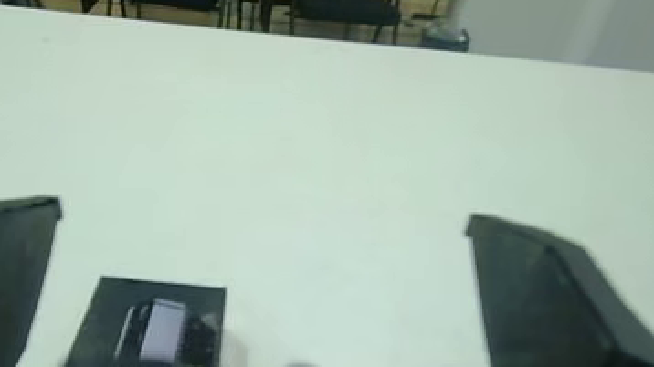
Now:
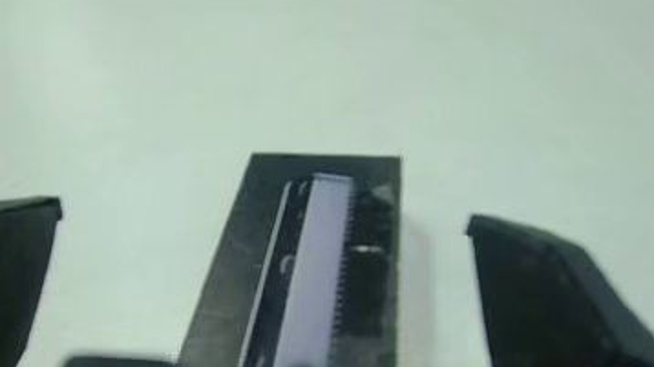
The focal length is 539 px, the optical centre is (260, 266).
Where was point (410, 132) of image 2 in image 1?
[239, 258]
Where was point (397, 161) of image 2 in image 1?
[223, 291]
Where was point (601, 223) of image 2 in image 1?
[371, 345]
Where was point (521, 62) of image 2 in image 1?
[327, 206]
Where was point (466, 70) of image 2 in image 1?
[286, 208]
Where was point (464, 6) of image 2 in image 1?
[289, 151]
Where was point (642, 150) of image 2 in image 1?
[403, 287]
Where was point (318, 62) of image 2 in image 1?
[167, 186]
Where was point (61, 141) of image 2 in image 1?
out of view
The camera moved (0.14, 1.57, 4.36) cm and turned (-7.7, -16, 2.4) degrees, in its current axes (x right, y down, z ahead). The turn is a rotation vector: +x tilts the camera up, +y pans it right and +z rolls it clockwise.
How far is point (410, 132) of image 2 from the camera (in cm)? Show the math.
In image 1: (239, 258)
Lens distortion: small
Without the rotation = (239, 258) rotated by (7.7, 16, -2.4) degrees = (391, 181)
Disparity in y = 181 - 132 = 49 px
Pixels from centre = 181 - 266 = -85 px
Depth = (focal length × move down - pixels from centre × move ahead) / disparity = (539 × 1.57 - (-85) × 4.36) / 49 = (846.23 - (-370.6)) / 49 = 1216.83 / 49 = 24.8 cm
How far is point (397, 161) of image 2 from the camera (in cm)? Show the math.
In image 1: (223, 291)
Lens distortion: small
Without the rotation = (223, 291) rotated by (7.7, 16, -2.4) degrees = (375, 216)
Disparity in y = 216 - 161 = 55 px
Pixels from centre = 216 - 266 = -50 px
Depth = (focal length × move down - pixels from centre × move ahead) / disparity = (539 × 1.57 - (-50) × 4.36) / 55 = (846.23 - (-218)) / 55 = 1064.23 / 55 = 19.3 cm
